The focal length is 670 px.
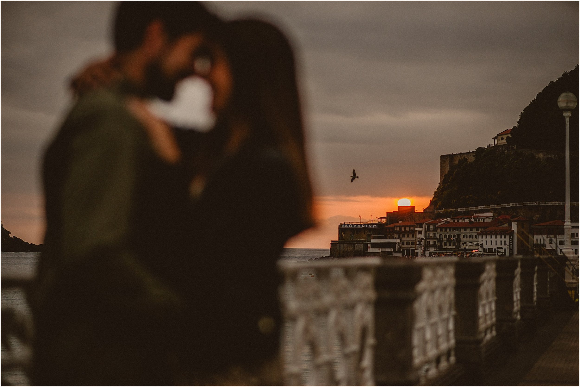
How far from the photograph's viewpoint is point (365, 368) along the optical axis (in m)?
3.59

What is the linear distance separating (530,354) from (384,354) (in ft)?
14.3

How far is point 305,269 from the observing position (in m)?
2.75

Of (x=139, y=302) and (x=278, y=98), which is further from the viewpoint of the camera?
(x=278, y=98)

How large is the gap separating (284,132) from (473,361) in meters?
4.78

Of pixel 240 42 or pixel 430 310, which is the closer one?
pixel 240 42

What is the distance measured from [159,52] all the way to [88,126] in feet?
0.90

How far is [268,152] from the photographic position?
139cm

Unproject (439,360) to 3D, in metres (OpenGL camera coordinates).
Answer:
(1.18, -1.33, -5.30)

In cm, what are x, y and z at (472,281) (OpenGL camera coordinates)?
(159, -77, -583)

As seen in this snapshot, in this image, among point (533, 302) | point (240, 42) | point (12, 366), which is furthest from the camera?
point (533, 302)

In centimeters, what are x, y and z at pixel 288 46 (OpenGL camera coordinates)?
(0, 33, -151)

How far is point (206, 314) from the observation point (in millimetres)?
1385

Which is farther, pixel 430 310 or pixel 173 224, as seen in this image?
pixel 430 310

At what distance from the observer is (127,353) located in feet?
4.15

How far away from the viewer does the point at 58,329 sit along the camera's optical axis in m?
1.24

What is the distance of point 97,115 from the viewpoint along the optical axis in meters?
1.18

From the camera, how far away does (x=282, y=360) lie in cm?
171

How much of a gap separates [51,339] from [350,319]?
2341mm

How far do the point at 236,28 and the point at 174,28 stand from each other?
0.48ft

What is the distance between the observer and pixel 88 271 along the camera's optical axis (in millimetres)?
1178

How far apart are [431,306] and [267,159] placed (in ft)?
12.4

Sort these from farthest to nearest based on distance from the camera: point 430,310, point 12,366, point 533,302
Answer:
point 533,302, point 430,310, point 12,366
